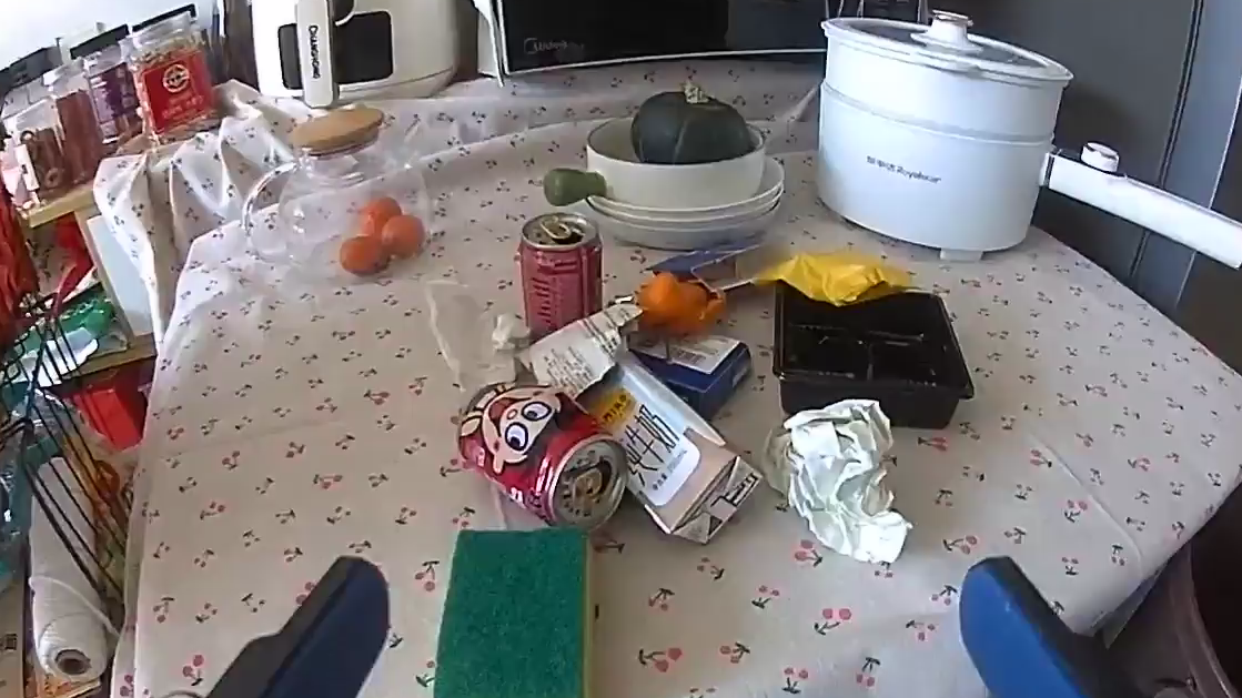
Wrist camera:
- Flicking between left and right images of a stereo camera here, which would appear to jump less: the drink can at x=563, y=246 or the green sponge?
- The drink can.
- Suppose a radar at the camera lens pinged once. Would the echo off the drink can at x=563, y=246 arrive after the echo off the green sponge?
- Yes.
